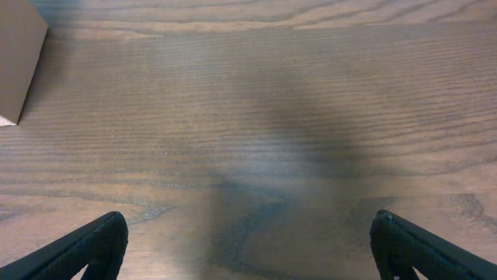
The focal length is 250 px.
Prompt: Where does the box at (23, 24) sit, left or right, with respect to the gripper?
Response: Left, judging by the image.

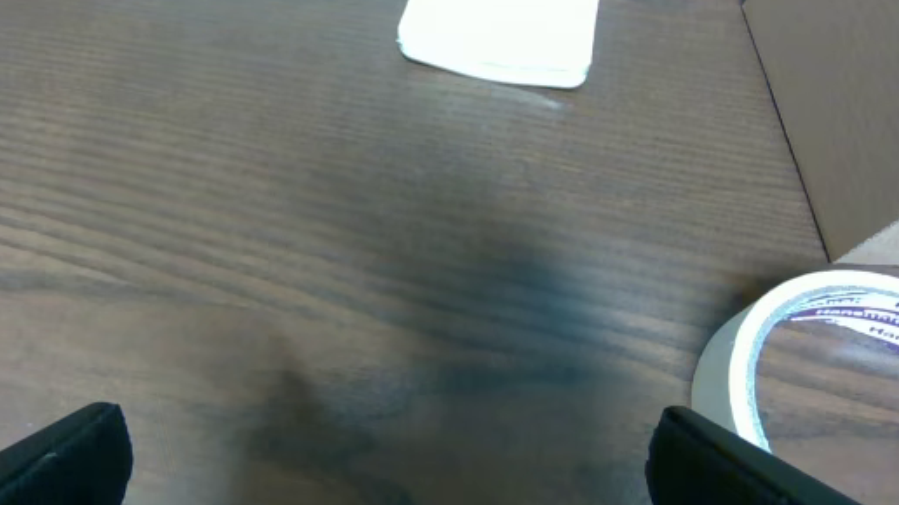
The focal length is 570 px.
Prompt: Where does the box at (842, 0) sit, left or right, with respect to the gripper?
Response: Right, judging by the image.

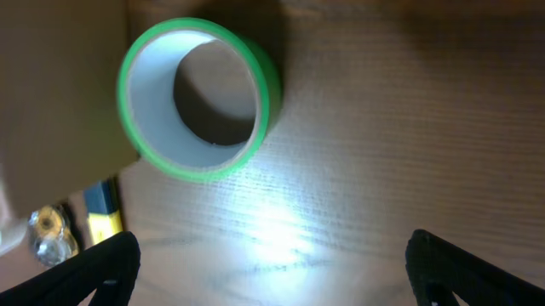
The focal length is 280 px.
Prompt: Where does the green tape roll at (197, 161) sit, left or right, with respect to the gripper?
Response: Left, judging by the image.

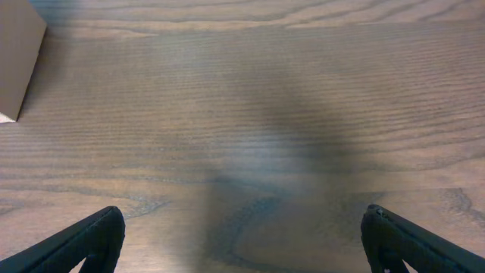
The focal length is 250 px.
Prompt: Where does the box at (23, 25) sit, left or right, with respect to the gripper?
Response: Left, judging by the image.

